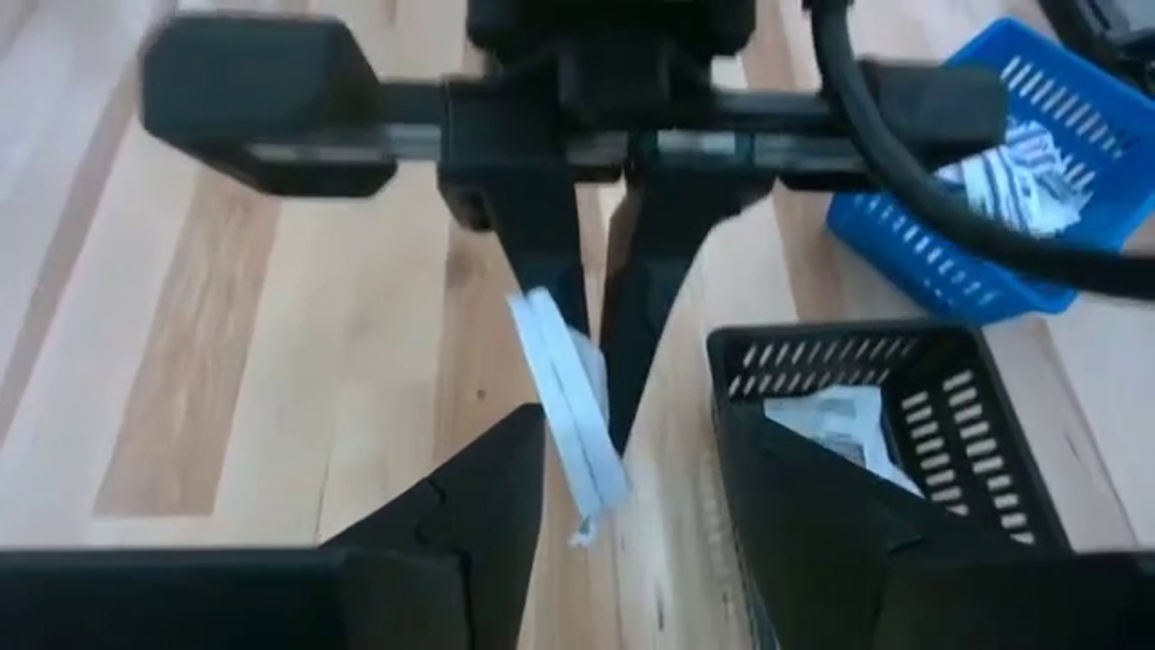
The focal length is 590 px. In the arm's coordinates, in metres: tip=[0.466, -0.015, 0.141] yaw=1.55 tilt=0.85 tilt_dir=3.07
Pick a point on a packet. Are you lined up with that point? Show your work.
Packet: pixel (569, 407)
Spot straight below the gripper: (581, 540)
Error right in the image ≈ -0.011 m
Error up in the image ≈ 0.010 m
Image right, in the arm's axes = (cos(yaw), sin(yaw)) = (cos(1.55), sin(1.55)) = (0.021, 1.000)
Image up, in the arm's axes = (-sin(yaw), cos(yaw)) = (-1.000, 0.021)
Move = error right * image right + error up * image up = -0.011 * (0.021, 1.000) + 0.010 * (-1.000, 0.021) = (-0.010, -0.011) m
Target = tip + move = (0.466, -0.015) + (-0.010, -0.011) = (0.456, -0.026) m
Length of the move = sqrt((-0.010)^2 + (-0.011)^2) = 0.015 m
Lined up (within 0.02 m)? 0.015 < 0.02, so yes
